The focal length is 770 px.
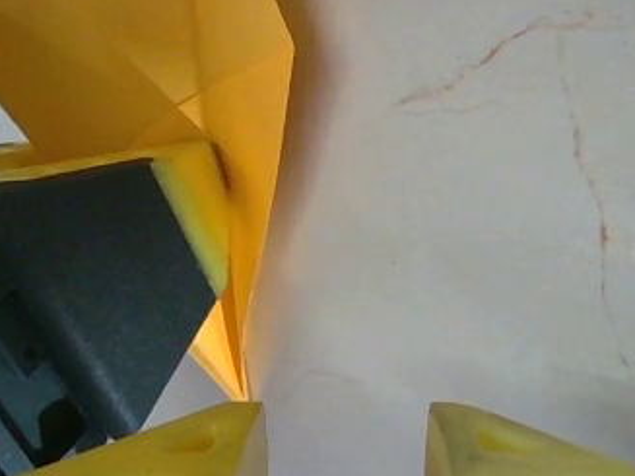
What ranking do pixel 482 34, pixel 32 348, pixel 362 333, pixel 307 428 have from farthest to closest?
pixel 307 428
pixel 362 333
pixel 32 348
pixel 482 34

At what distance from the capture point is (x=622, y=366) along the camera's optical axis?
131 mm

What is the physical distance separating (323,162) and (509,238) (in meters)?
0.05

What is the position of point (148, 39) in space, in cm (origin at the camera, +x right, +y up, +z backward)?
(-4.1, 4.9, -18.4)

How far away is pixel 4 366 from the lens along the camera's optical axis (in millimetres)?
147

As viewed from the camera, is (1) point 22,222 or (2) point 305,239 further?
(2) point 305,239

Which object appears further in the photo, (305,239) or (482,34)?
(305,239)

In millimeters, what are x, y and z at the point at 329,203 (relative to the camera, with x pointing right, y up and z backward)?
(3, 8, -172)

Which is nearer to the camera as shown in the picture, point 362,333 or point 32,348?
point 32,348

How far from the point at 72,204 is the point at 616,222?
98mm

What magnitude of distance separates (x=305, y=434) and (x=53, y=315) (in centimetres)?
10.0

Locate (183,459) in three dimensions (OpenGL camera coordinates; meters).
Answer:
(-0.013, -0.022, -0.078)

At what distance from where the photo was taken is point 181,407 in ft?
0.94

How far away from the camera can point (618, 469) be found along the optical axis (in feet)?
0.25

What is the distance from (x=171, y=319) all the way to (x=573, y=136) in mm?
92

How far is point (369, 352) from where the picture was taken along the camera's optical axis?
184mm

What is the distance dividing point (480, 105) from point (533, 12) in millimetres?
20

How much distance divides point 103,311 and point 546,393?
0.09 meters

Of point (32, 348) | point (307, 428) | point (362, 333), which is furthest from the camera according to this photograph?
point (307, 428)

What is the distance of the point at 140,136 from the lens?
0.20 meters

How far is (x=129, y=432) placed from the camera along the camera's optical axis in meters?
0.16

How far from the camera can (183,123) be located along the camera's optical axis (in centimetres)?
19.2

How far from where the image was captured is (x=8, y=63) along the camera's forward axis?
7.46 inches
